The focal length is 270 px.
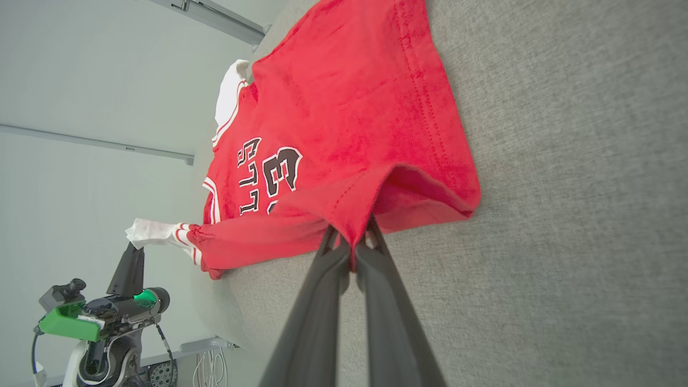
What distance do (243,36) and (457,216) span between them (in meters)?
0.793

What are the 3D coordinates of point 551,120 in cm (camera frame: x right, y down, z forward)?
(8.8, -3.0, 11.0)

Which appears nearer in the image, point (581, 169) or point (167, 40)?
point (581, 169)

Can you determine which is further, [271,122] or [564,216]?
[271,122]

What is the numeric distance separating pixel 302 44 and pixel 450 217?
0.208 m

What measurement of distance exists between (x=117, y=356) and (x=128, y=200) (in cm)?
122.8

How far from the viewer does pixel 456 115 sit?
13.6 centimetres

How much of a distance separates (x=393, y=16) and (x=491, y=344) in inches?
7.45

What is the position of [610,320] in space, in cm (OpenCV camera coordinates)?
(10.2, 5.0, 9.7)

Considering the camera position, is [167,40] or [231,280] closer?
[231,280]

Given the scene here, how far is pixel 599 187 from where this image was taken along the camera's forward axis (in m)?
0.099

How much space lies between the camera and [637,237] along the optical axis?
91mm

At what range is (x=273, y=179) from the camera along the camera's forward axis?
26.8 cm

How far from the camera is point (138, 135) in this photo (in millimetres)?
1112

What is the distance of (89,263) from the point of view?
1156 millimetres

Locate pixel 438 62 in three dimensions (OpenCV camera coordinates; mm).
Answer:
(51, -70, 141)

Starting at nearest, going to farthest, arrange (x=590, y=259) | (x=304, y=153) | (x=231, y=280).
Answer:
(x=590, y=259)
(x=304, y=153)
(x=231, y=280)

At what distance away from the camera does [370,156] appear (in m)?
0.175

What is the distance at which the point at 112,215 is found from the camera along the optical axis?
1.198m

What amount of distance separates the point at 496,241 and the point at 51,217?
1.562m

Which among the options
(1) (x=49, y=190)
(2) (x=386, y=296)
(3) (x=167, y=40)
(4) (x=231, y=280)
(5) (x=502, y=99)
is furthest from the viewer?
(1) (x=49, y=190)

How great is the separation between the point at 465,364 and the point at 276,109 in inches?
10.13

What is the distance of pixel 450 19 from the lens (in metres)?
0.145
